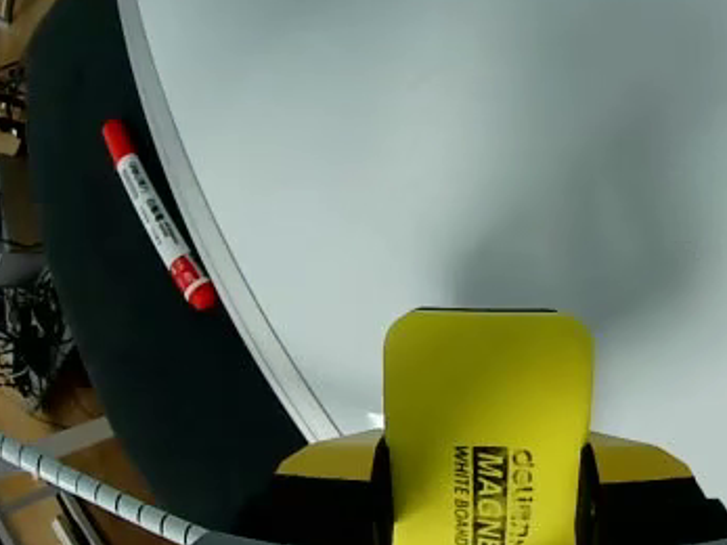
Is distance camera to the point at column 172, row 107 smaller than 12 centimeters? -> no
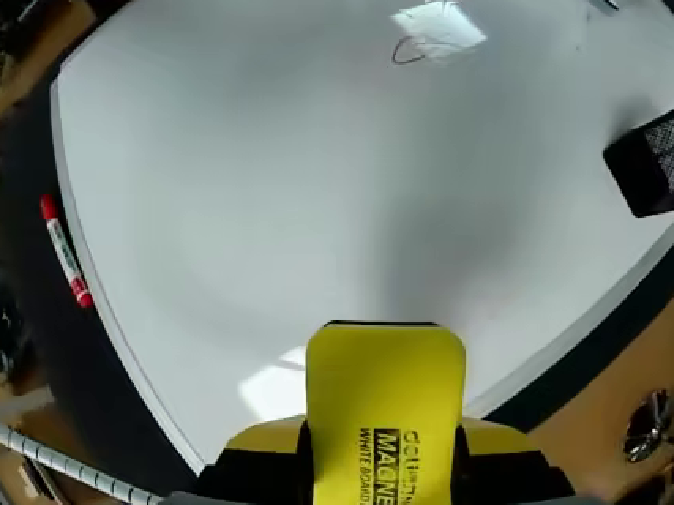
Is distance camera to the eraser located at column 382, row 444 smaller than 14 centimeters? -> yes
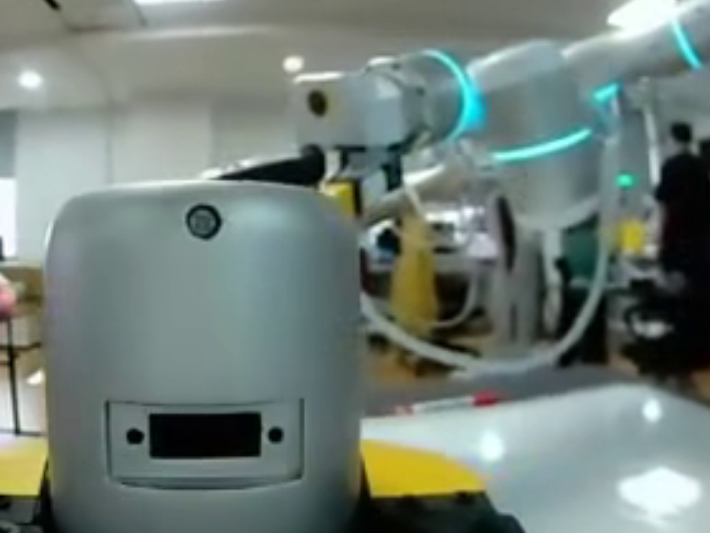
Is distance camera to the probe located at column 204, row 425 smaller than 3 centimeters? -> no
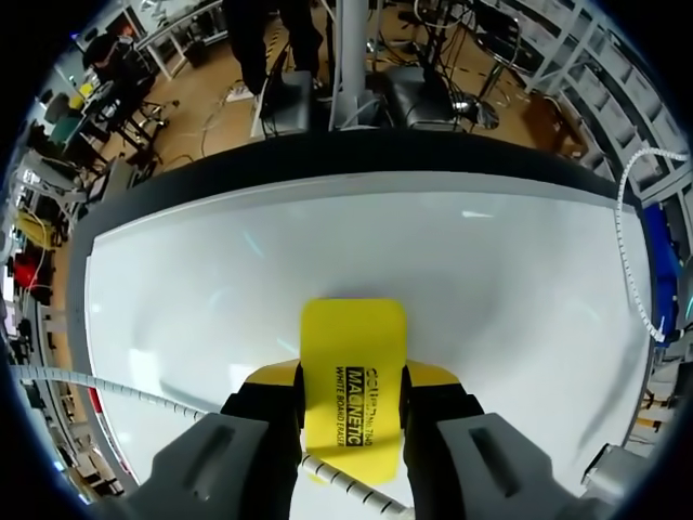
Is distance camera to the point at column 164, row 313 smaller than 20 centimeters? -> yes
